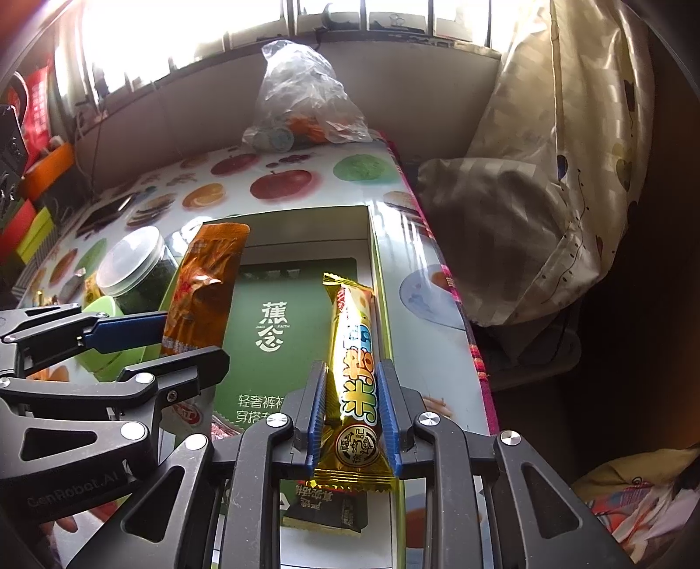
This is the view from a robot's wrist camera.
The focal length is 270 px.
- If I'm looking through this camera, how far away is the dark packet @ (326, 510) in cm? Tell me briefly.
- The dark packet @ (326, 510) sits 9.5 centimetres from the camera.
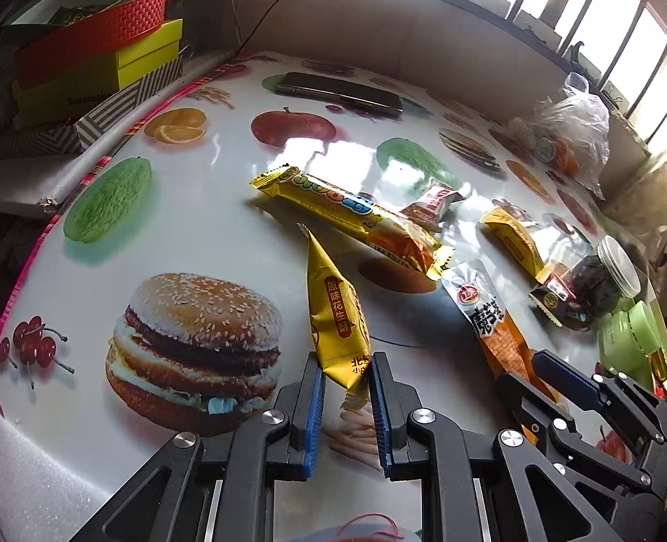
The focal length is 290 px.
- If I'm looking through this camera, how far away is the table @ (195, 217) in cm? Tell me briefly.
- The table @ (195, 217) sits 17.1 centimetres from the camera.
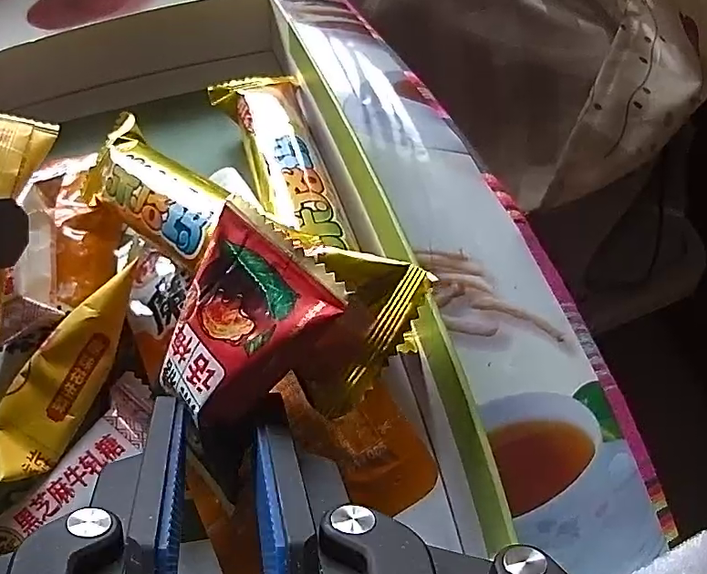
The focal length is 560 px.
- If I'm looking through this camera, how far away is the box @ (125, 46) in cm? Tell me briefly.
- The box @ (125, 46) sits 22.6 centimetres from the camera.
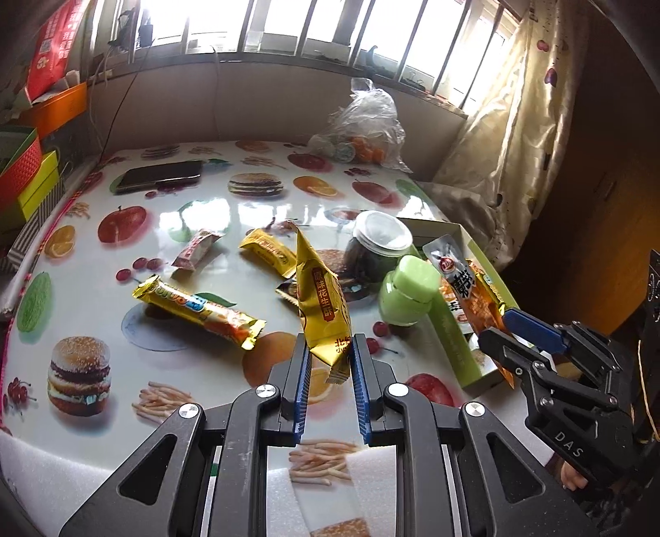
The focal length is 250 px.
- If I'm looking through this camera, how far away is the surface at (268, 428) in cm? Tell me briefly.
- The surface at (268, 428) sits 6.4 centimetres from the camera.
